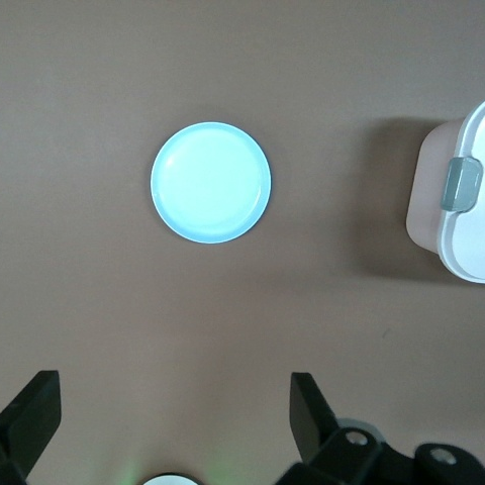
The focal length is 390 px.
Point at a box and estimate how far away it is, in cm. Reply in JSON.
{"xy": [479, 193], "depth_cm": 46.9}
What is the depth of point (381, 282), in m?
0.651
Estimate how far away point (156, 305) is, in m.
0.656
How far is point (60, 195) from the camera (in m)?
0.622
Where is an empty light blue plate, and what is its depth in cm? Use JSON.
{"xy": [210, 184], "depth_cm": 61.3}
